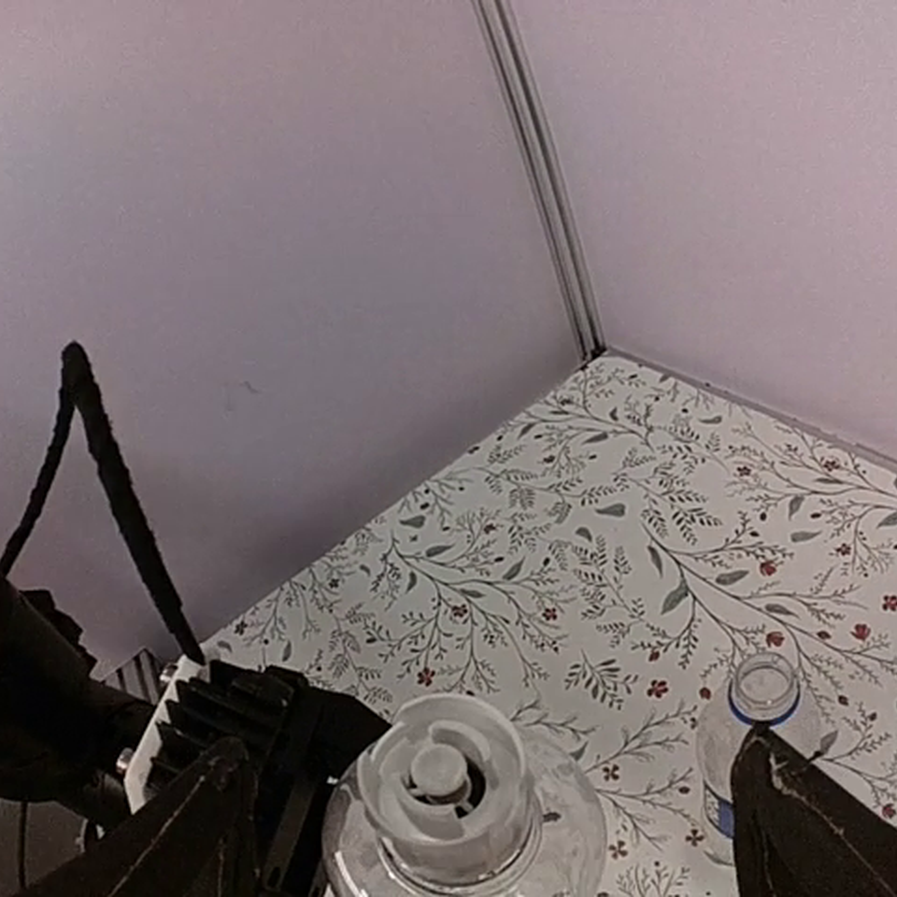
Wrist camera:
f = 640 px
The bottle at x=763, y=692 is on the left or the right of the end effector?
Right

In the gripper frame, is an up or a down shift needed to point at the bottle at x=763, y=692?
Down

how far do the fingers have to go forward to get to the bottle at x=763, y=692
Around 10.0 centimeters

